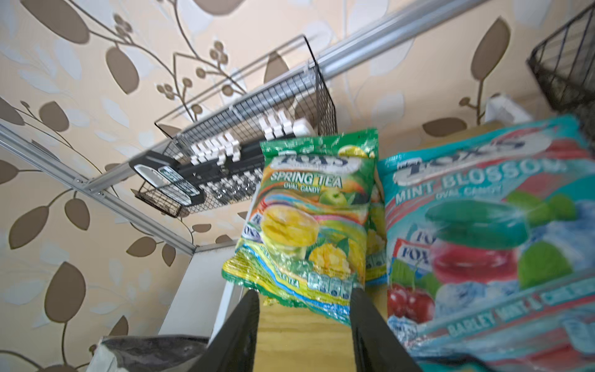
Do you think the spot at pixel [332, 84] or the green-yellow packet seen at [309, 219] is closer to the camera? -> Pretty sure it's the green-yellow packet seen at [309, 219].
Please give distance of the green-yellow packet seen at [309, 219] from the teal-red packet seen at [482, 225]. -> Somewhere around 11.7 centimeters.
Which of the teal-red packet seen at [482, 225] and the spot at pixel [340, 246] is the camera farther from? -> The spot at pixel [340, 246] lies farther out.
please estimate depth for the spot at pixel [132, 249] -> That's 77.4 centimeters.
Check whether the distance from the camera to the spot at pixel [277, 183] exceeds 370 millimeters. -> no
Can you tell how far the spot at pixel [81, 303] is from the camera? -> Around 63.1 centimeters.
